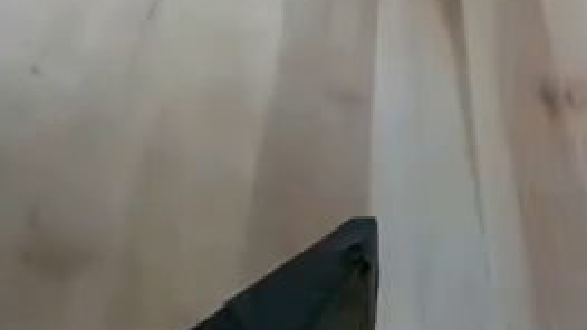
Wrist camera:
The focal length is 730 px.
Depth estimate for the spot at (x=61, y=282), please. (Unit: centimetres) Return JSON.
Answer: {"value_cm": 25.9}
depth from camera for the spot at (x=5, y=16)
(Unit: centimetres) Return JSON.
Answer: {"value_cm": 35.5}
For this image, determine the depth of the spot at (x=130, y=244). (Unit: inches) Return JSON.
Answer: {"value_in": 10.5}
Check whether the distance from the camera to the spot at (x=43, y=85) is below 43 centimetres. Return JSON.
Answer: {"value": true}
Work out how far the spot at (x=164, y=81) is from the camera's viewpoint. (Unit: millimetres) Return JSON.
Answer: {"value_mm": 324}
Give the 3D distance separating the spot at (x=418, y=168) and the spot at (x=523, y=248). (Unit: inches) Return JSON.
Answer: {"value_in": 2.1}
